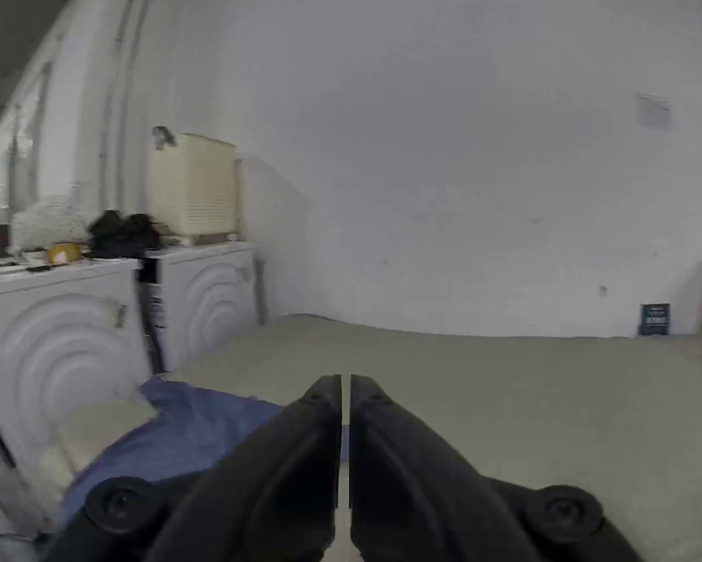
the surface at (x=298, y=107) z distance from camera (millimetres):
1343
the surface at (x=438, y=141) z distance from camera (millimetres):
1170
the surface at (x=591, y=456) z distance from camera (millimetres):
445
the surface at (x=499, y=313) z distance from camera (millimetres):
1216
